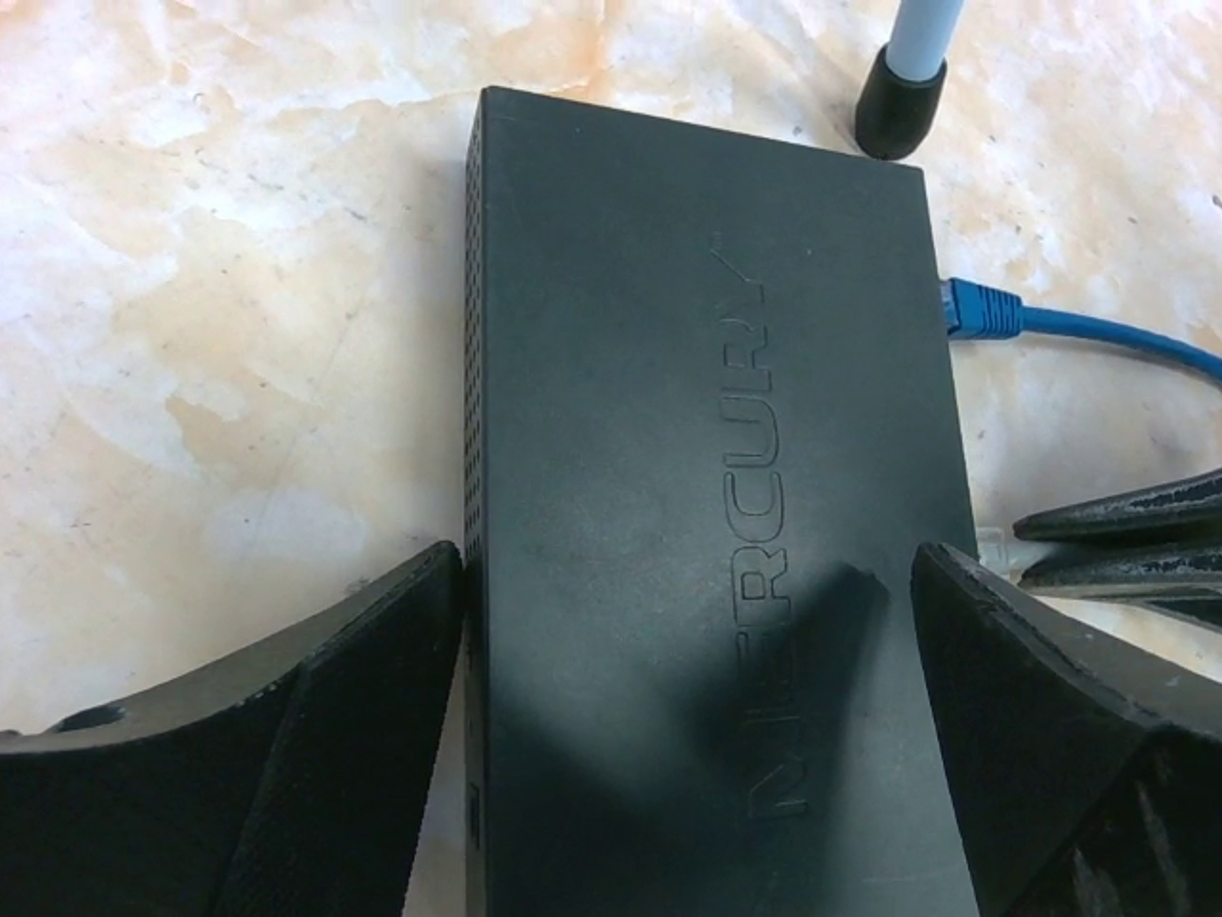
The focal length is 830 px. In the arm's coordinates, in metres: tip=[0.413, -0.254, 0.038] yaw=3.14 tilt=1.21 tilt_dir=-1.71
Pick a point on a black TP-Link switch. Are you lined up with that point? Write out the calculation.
Black TP-Link switch: at (715, 459)
Spot straight below the gripper: (691, 565)
Offset right in the image ≈ 0.003 m
Offset up in the image ≈ 0.018 m
Image right, in the arm's axes = (cos(yaw), sin(yaw)) = (cos(3.14), sin(3.14)) = (-1.000, 0.002)
Image up, in the arm's axes = (-sin(yaw), cos(yaw)) = (-0.002, -1.000)
Move = offset right × image right + offset up × image up = 0.003 × (-1.000, 0.002) + 0.018 × (-0.002, -1.000) = (-0.003, -0.018) m
New position = tip + move = (0.413, -0.254) + (-0.003, -0.018) = (0.410, -0.272) m
Length of the move = √((-0.003)² + (-0.018)²) = 0.018 m
Lined up (within 0.02 m)? 0.018 < 0.02, so yes
